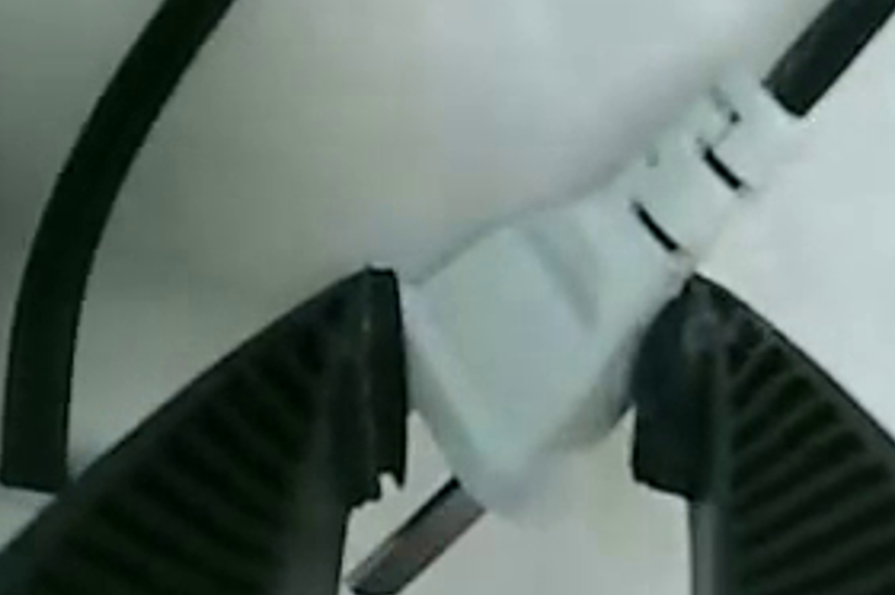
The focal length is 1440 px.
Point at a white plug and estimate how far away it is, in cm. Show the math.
Location: (522, 331)
Edges: (428, 426), (784, 115)
Size in the image = sqrt((784 - 428)^2 + (426 - 115)^2) = 473 px
Real size ≈ 4.2 cm
Distance = focal length * real size / size in the image = 1440 * 4.2 / 473 = 12.8 cm
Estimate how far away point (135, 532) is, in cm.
9.7
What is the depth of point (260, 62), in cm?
11.8
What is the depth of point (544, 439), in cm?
12.5
